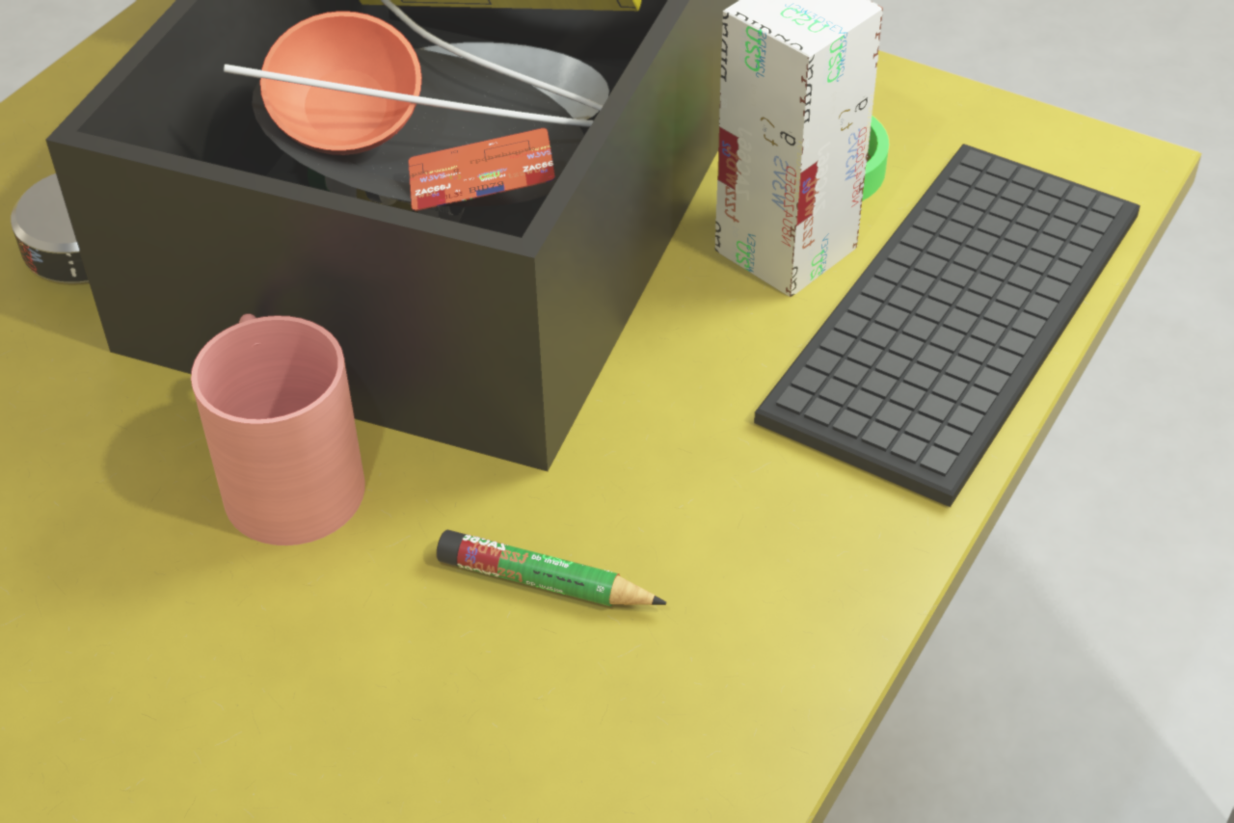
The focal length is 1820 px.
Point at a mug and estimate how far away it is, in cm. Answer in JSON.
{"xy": [288, 455], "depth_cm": 99.3}
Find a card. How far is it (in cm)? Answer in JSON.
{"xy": [480, 169], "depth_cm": 108.7}
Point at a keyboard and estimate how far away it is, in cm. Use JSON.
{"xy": [949, 323], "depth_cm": 114.0}
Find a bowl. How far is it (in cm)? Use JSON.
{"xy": [344, 63], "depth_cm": 114.9}
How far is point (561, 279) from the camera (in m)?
1.013
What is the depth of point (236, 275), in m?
1.057
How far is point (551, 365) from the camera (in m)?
1.036
